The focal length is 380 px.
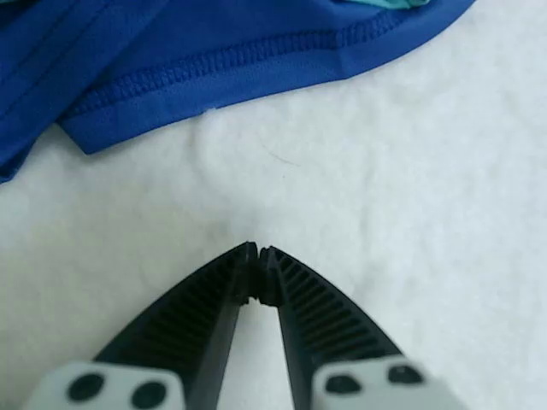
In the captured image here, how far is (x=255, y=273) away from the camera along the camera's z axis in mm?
121

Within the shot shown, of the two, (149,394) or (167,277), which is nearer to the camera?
(149,394)

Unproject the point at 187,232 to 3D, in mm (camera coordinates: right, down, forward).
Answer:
(-36, 10, 146)

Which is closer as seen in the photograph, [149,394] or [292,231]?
[149,394]

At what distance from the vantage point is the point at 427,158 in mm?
161

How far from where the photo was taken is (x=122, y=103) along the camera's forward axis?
14.5cm

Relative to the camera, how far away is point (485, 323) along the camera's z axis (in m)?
0.154

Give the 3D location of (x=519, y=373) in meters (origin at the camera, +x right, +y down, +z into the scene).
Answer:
(0.093, 0.067, 0.153)

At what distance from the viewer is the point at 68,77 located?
136mm

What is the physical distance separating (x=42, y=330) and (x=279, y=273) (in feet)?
0.303

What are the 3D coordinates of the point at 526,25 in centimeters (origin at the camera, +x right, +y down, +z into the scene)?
(10.9, -8.1, 17.2)

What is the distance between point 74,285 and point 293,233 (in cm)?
8.3

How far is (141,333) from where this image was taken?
0.088m

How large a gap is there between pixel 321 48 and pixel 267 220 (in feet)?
0.239

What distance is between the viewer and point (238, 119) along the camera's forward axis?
0.506 ft

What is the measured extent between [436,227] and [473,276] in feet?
0.077

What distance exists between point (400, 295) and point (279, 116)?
0.086 metres

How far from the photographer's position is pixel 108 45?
5.32 inches

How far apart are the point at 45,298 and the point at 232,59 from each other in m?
0.113

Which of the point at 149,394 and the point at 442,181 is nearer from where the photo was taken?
the point at 149,394

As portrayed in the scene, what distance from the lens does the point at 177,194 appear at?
5.74 inches
